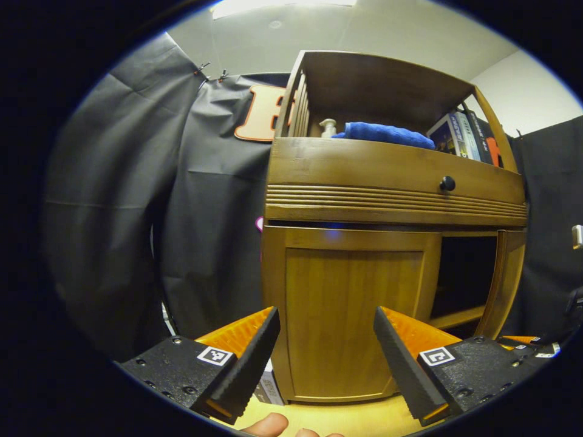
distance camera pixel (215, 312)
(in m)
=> about 0.548 m
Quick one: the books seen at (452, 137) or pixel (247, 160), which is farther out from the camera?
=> pixel (247, 160)
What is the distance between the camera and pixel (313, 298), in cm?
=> about 25.9 cm
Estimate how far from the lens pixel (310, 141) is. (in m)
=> about 0.272 m
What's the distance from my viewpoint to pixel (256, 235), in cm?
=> about 63.2 cm
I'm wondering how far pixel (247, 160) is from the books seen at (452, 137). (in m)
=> about 0.642 m
